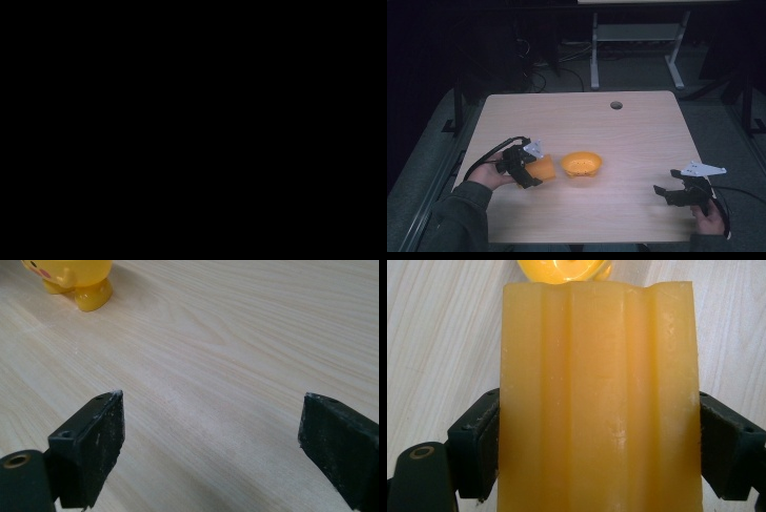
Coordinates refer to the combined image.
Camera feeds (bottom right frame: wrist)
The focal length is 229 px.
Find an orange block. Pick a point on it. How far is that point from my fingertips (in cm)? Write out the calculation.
Where the fingertips would meet: at (593, 401), depth: about 11.4 cm
Orange block: at (597, 402), depth: about 7.5 cm
Ahead = object depth - fingertip depth = 7.5 - 11.4 = -3.9 cm
Right of the fingertips: about -0.1 cm
Down from the fingertips: about -0.2 cm
Straight-line distance = sqrt(ahead^2 + right^2 + down^2) = sqrt((-3.9)^2 + (-0.1)^2 + (-0.2)^2) = 3.9 cm
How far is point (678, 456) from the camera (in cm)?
7.4
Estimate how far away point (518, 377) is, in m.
0.078
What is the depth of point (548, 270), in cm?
17.2
